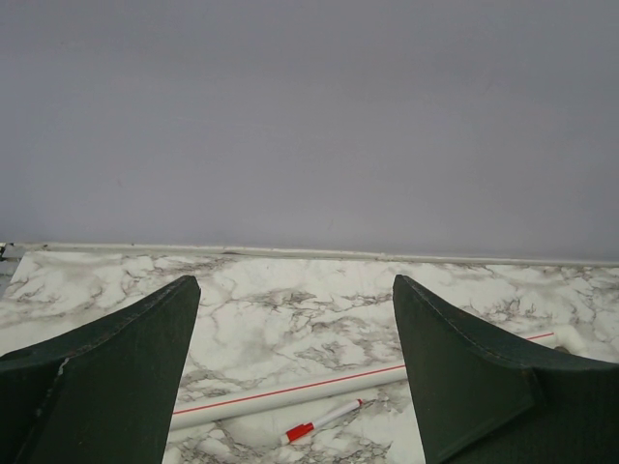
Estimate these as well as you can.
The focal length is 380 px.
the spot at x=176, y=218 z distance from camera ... 22.4in
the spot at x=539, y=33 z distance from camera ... 15.3in
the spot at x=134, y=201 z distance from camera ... 21.1in
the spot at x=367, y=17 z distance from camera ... 14.4in
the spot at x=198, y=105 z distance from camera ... 16.9in
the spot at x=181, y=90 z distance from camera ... 16.2in
